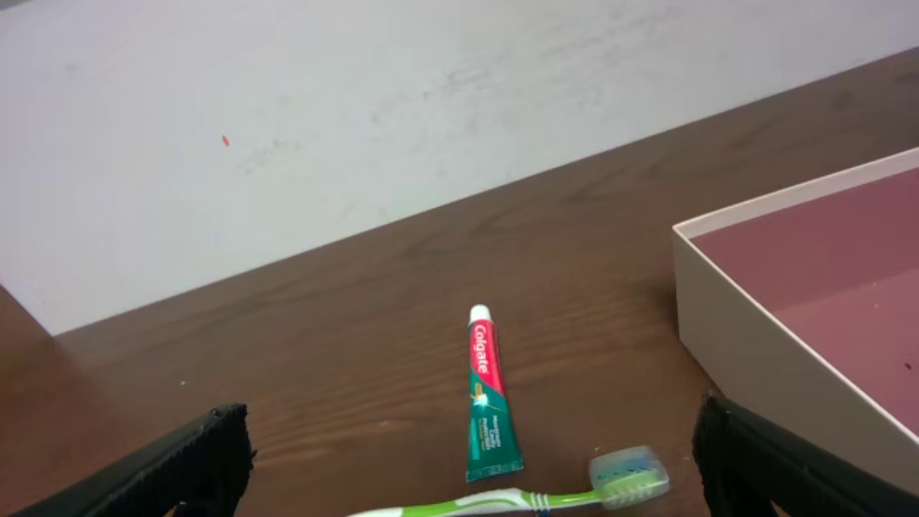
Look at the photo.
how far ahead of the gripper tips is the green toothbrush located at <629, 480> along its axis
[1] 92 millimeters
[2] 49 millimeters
1
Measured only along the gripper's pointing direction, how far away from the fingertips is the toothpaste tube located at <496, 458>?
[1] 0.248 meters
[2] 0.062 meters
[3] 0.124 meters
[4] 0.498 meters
3
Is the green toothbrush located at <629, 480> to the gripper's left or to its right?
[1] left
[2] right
2
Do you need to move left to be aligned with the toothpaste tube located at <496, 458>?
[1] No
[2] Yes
1
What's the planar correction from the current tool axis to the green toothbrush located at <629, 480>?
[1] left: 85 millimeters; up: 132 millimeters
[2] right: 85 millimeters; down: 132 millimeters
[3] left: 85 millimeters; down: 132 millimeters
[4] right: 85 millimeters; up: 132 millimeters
2
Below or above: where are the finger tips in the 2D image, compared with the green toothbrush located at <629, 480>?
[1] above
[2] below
1
